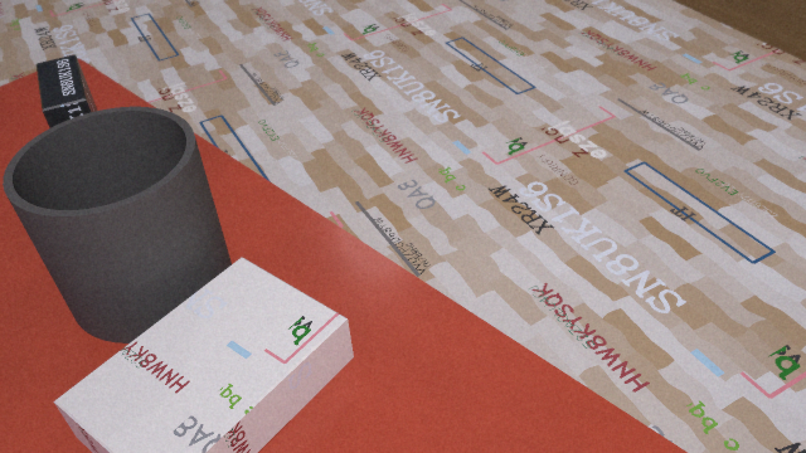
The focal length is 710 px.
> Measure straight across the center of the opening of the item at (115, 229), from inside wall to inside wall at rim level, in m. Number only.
0.07
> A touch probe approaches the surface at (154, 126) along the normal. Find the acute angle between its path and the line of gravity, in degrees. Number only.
90
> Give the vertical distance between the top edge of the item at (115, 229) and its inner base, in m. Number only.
0.08
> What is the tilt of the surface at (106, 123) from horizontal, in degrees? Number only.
90
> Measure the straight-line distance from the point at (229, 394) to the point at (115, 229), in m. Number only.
0.08
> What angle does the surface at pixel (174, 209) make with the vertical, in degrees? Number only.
0
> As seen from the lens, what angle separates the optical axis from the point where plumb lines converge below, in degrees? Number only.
49
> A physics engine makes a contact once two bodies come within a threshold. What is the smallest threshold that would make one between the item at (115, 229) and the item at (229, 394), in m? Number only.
0.01
